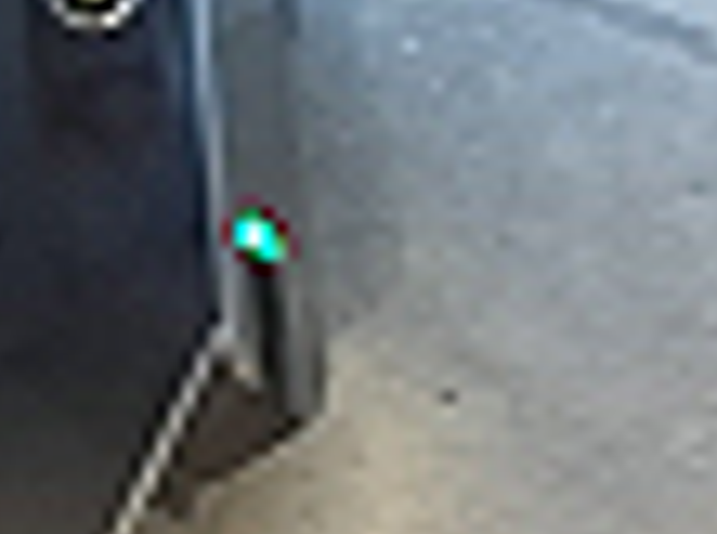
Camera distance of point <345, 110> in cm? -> 85.6
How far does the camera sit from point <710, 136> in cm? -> 82.7
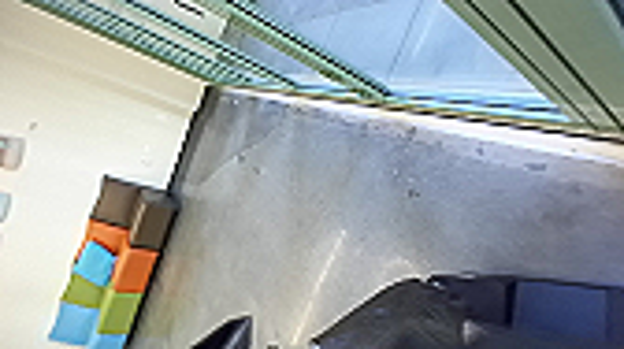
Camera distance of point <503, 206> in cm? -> 111.4
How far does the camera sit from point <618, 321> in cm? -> 64.5
